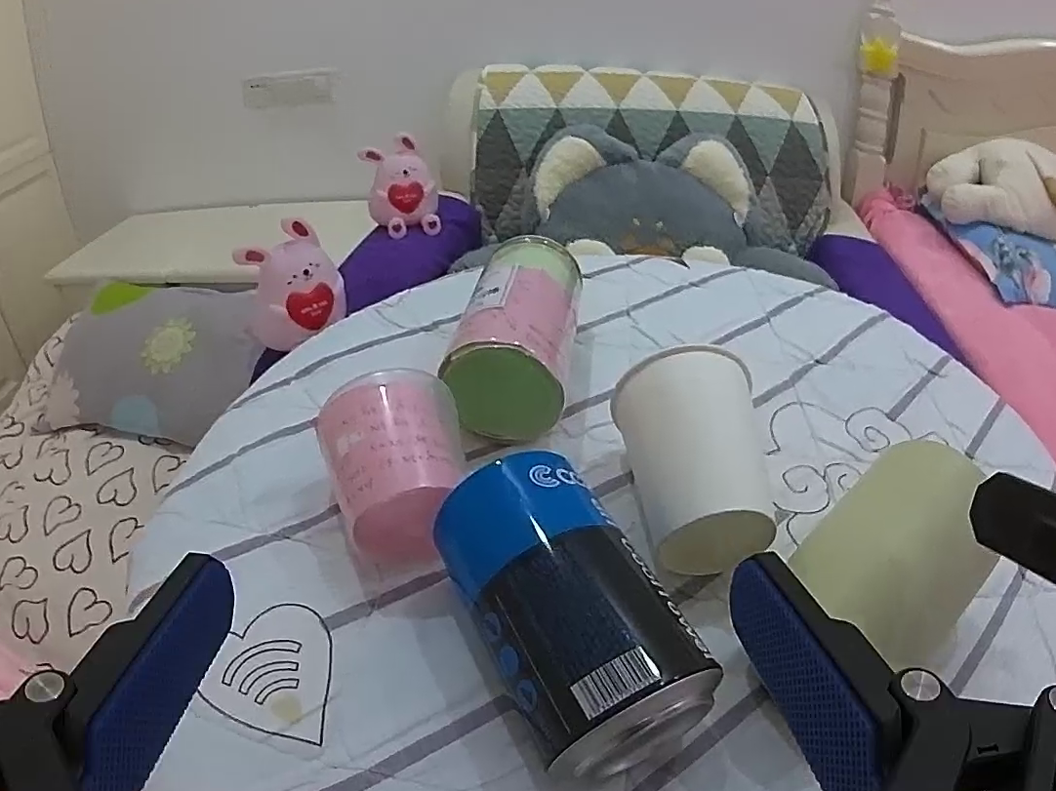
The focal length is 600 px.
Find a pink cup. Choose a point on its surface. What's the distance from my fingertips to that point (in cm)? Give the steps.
Where the fingertips would meet: pixel (475, 542), depth ≈ 13.1 cm
Pink cup: pixel (390, 426), depth ≈ 25.8 cm
Forward = object depth - fingertip depth = 25.8 - 13.1 = 12.7 cm
Right of the fingertips ≈ -3.7 cm
Down from the fingertips ≈ -1.7 cm
Total distance = √(forward² + right² + down²) = √(12.7² + (-3.7)² + (-1.7)²) = 13.3 cm
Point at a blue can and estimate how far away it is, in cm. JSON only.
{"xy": [596, 655], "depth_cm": 15.9}
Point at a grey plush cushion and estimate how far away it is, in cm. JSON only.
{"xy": [151, 361], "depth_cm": 98.6}
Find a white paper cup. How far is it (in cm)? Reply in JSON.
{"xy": [683, 414], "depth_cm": 24.5}
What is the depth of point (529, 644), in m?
0.172
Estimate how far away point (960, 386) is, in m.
0.330
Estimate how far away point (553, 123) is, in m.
0.999
